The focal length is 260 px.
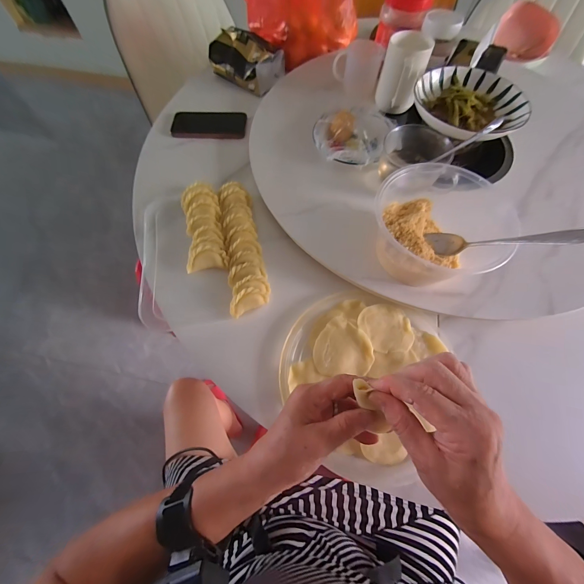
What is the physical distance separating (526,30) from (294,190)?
81.6 cm

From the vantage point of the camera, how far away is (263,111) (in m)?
0.52

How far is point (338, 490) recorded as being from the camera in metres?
0.49

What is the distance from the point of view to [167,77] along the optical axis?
36.30 inches

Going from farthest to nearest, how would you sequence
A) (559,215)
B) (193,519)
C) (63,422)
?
(63,422), (559,215), (193,519)

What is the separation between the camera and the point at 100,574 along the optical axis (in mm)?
230

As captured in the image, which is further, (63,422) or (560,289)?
(63,422)

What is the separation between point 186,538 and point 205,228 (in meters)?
0.38

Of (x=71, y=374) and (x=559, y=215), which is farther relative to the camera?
(x=71, y=374)

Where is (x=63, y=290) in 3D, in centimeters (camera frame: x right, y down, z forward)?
(-115.3, -0.5, 129.9)

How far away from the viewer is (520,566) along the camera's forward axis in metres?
0.18

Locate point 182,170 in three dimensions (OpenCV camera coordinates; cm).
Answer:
(-21.3, -23.7, 50.2)

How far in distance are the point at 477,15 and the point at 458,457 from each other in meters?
1.39

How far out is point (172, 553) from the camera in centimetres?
23.3

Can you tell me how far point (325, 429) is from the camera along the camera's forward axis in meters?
0.23

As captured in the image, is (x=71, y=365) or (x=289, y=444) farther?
(x=71, y=365)

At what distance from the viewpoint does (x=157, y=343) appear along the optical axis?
115.5 cm

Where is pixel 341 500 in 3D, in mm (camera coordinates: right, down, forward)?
(93, 388, 480)

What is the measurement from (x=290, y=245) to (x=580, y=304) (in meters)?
0.43

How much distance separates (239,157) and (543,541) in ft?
2.12

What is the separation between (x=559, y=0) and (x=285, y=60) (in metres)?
0.99

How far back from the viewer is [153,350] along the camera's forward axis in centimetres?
115.0

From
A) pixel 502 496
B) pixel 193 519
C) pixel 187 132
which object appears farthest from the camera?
pixel 187 132
